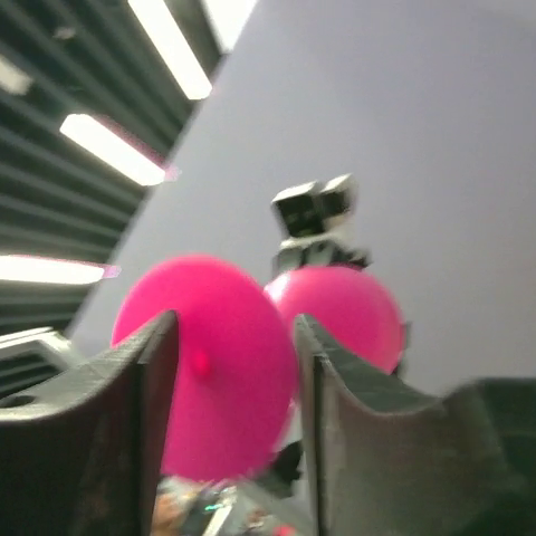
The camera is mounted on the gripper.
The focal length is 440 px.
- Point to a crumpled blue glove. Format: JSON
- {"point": null}
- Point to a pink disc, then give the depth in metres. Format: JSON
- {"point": [212, 381], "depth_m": 0.144}
